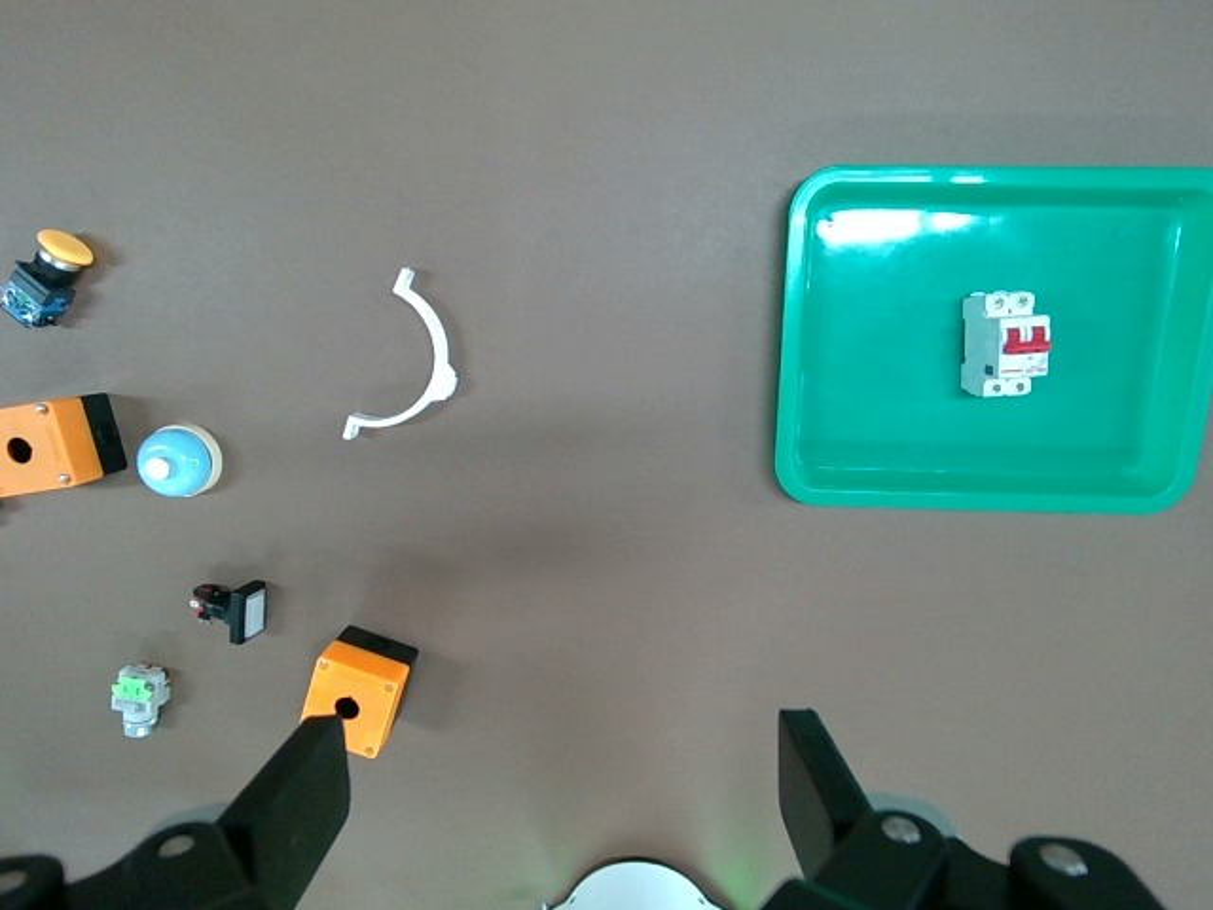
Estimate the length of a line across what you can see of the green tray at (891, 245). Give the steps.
Actual size ≈ 26.5 cm
Edges: (992, 509), (997, 167)
Size in pixels = sqrt((997 - 992)^2 + (509 - 167)^2) = 342 px
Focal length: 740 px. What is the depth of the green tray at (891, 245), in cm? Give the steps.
Depth = focal length * actual size / size in pixels = 740 * 26.5 / 342 = 57.3 cm
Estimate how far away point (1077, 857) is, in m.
0.09
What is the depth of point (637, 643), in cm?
66.6
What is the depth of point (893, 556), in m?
0.63
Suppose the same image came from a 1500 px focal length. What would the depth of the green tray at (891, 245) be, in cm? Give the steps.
Depth = focal length * actual size / size in pixels = 1500 * 26.5 / 342 = 116.2 cm
